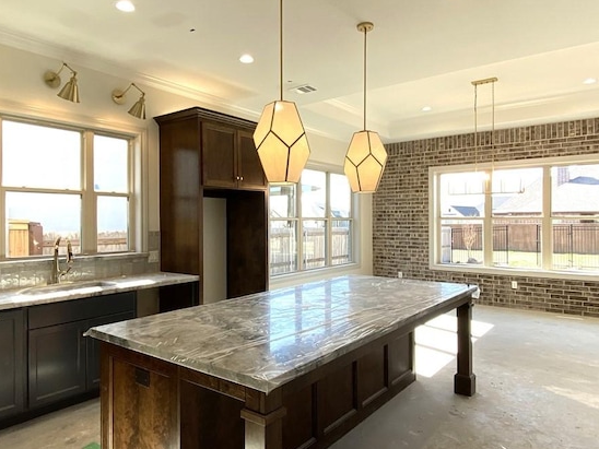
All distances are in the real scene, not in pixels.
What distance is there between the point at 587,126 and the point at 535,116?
2.31 ft

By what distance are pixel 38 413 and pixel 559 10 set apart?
4.63m

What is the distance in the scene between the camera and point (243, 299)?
8.73 feet

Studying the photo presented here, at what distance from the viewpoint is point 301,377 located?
1529 millimetres

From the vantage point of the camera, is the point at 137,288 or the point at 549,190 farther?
the point at 549,190

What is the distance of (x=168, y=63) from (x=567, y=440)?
170 inches

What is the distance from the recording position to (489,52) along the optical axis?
344 cm

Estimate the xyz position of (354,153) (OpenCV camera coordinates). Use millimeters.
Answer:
(400, -517, 2852)

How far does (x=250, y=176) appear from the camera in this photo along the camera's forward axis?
4.29 metres

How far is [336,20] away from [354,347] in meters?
2.32

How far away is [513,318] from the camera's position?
5.61 meters

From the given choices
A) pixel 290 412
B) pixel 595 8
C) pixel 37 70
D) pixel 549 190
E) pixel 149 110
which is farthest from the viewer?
pixel 549 190

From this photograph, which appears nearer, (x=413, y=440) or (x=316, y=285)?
(x=413, y=440)

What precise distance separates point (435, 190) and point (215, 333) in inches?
239

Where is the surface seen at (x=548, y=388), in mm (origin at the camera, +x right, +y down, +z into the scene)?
(2065, 1361, 3327)

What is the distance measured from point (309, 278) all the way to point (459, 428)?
3.68 m

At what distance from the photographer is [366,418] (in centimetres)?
281

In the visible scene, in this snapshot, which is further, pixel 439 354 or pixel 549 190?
pixel 549 190

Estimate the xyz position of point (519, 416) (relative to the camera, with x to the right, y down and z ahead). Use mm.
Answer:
(1569, 1370, 2854)

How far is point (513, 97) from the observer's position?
5.64m

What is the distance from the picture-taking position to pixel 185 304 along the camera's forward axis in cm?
378

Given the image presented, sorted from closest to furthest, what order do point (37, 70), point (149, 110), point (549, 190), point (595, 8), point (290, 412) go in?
point (290, 412) → point (595, 8) → point (37, 70) → point (149, 110) → point (549, 190)

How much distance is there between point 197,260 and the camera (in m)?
3.79
